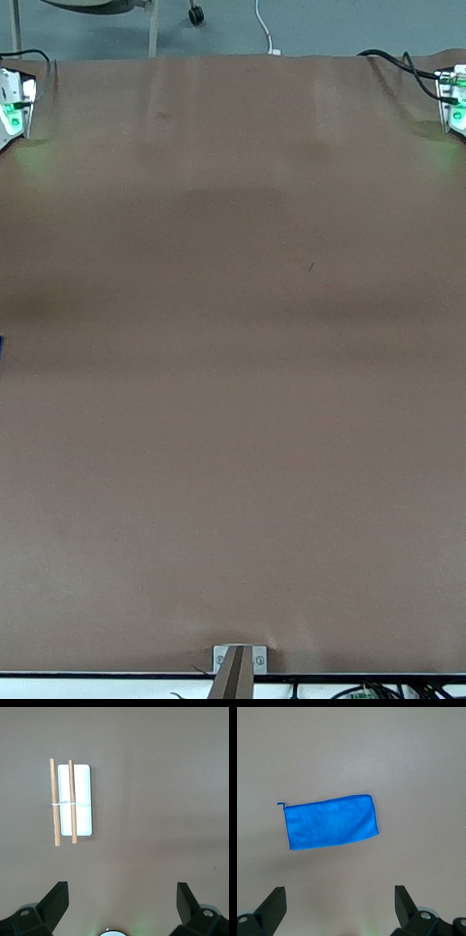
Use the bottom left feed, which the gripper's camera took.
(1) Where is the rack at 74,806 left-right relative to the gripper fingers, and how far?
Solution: 16.6 cm to the left, approximately.
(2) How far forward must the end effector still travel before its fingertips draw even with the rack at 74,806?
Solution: 38.9 cm forward.
